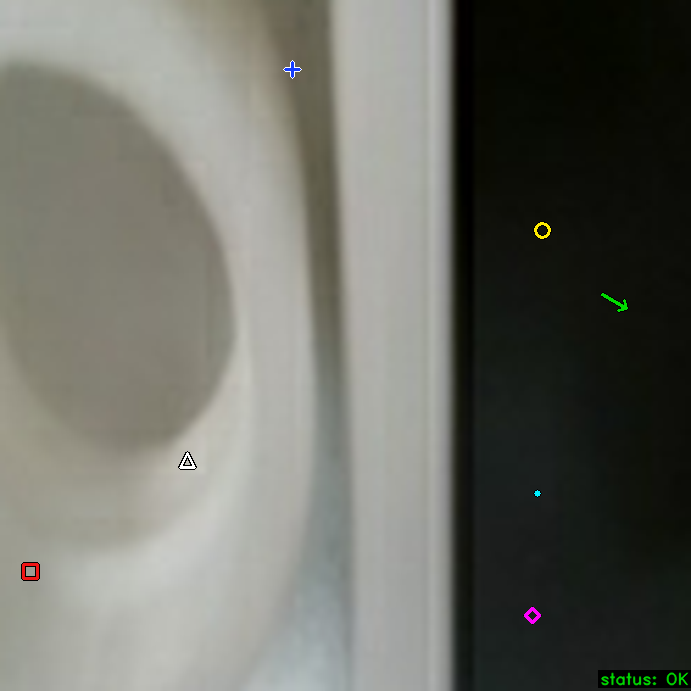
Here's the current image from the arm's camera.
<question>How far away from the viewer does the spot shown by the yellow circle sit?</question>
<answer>About 86 mm from the camera.</answer>
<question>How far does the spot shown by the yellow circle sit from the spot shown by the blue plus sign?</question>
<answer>They're about 26 mm apart.</answer>
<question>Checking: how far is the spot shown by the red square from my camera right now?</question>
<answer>Estimated at 71 mm.</answer>
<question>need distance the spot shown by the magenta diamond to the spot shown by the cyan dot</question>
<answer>approx 8 mm</answer>
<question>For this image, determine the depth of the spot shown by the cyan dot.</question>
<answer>91 mm.</answer>
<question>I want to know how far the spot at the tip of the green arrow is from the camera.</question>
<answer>The spot at the tip of the green arrow sits about 88 mm away.</answer>
